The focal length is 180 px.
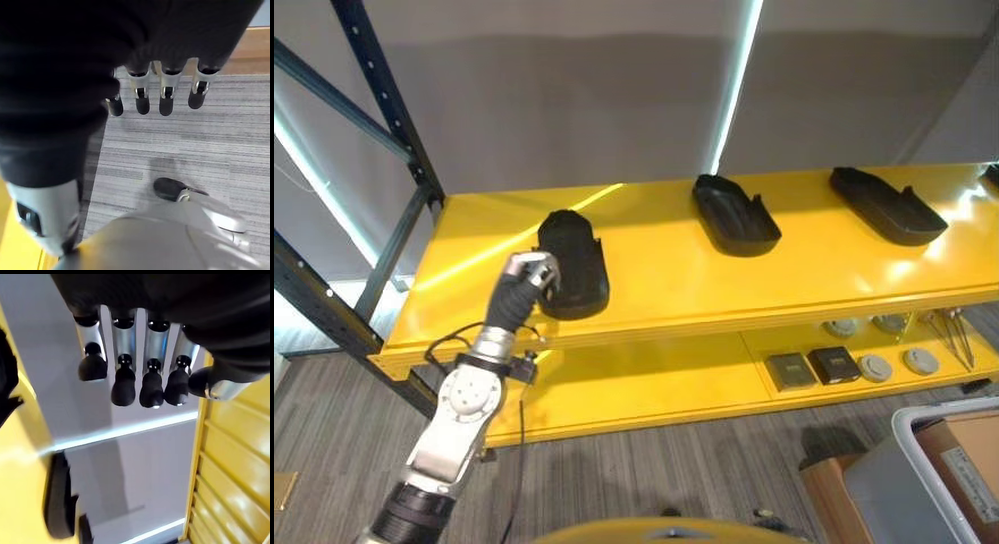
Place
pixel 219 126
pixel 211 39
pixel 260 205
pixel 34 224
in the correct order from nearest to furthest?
1. pixel 34 224
2. pixel 211 39
3. pixel 260 205
4. pixel 219 126

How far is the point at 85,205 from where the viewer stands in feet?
2.119

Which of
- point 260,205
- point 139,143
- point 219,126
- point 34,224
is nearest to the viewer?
point 34,224

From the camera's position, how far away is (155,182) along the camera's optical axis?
1.936ft

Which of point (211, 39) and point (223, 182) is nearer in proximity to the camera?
point (211, 39)

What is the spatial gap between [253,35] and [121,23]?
1.954 ft

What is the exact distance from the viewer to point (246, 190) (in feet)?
1.678

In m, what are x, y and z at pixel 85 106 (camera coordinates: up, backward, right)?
(0.008, -0.052, -0.014)

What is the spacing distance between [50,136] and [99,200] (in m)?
0.641

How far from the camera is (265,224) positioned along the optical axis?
1.554 ft

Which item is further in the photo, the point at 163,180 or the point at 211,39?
the point at 163,180

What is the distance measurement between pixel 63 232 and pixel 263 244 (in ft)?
1.988

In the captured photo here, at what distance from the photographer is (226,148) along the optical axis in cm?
56.4

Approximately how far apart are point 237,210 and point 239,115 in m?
0.301

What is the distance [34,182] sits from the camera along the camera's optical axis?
2.06 inches

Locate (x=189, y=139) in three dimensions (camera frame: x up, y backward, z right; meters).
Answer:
(-0.015, -0.607, 0.189)

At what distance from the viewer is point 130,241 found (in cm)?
10.6

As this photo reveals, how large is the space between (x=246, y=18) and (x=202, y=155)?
0.549 metres

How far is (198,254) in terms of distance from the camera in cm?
12.0

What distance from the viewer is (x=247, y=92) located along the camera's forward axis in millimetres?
598

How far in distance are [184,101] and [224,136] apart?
0.183 m

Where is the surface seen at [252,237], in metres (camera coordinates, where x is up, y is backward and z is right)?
(-0.285, -0.473, 0.325)

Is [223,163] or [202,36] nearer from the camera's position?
[202,36]
